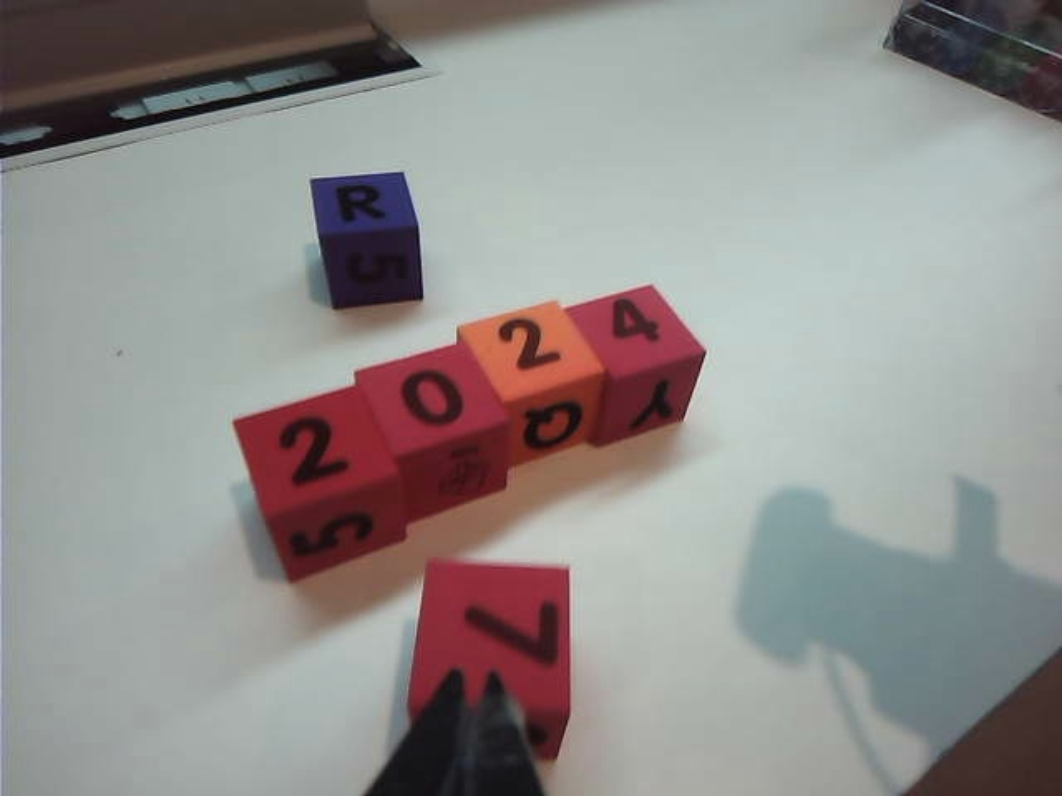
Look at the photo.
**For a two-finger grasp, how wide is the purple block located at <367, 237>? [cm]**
5.0 cm.

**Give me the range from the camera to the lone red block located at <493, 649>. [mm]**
243 mm.

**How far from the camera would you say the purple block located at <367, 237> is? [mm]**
385 mm.

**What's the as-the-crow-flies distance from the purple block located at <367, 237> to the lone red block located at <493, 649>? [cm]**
22.9 cm.

